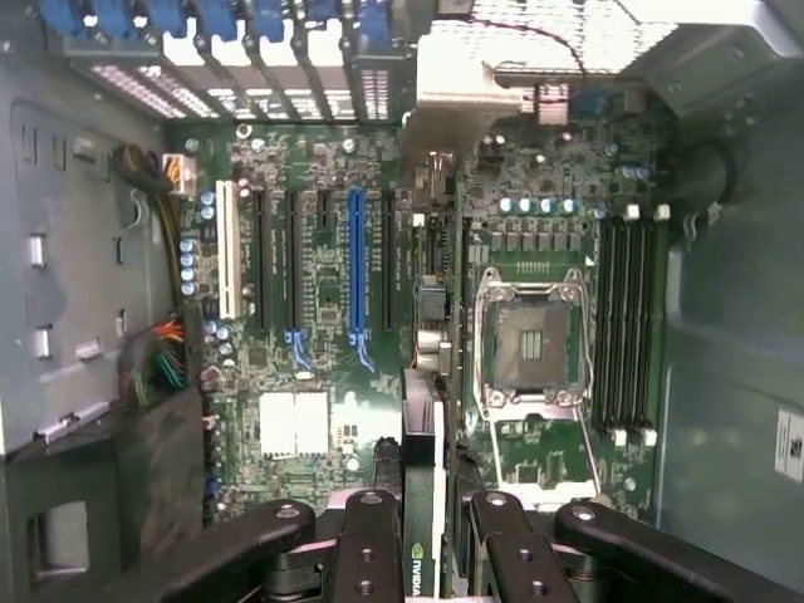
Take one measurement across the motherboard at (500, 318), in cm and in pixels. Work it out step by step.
Real span ≈ 30.3 cm
Endpoints: (205, 329), (661, 313)
Span in pixels = √((661 − 205)² + (329 − 313)²) = 456 px
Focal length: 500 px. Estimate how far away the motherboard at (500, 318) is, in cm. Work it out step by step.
Distance = focal length × real span ÷ span in pixels = 500 × 30.3 ÷ 456 = 33.2 cm
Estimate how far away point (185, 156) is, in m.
0.297
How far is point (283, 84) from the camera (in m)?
0.249
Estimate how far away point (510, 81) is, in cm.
28.4
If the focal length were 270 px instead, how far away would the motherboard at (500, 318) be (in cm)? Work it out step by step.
Distance = focal length × real span ÷ span in pixels = 270 × 30.3 ÷ 456 = 17.9 cm
